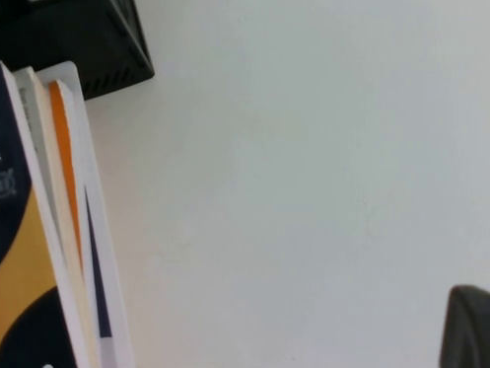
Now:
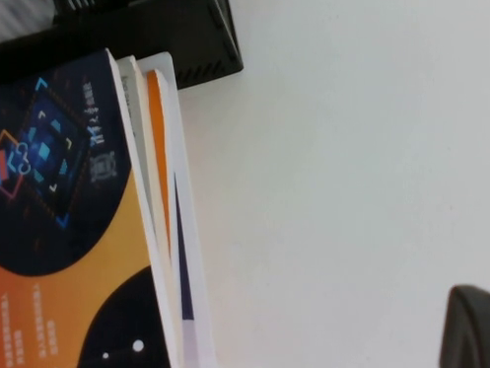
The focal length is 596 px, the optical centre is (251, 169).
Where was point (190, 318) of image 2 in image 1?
[108, 335]
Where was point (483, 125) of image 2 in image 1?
[390, 119]
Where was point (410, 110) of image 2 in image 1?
[321, 108]
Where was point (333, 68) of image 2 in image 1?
[244, 70]
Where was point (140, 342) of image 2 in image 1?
[50, 367]
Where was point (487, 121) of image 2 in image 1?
[394, 115]
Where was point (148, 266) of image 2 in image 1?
[54, 287]
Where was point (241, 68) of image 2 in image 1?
[152, 75]
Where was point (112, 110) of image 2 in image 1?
[9, 125]
